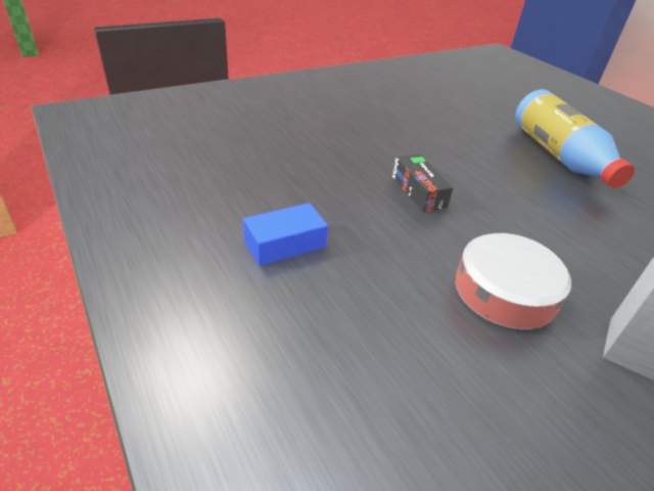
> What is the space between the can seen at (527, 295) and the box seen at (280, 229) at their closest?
11.7 centimeters
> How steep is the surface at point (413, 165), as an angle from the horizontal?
1°
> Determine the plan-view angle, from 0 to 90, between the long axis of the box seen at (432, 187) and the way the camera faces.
23°
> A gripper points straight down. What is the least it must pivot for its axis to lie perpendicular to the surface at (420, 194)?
90°
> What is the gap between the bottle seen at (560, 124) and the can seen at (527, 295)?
18.1 centimeters
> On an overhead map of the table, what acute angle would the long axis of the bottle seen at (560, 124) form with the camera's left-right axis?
77°
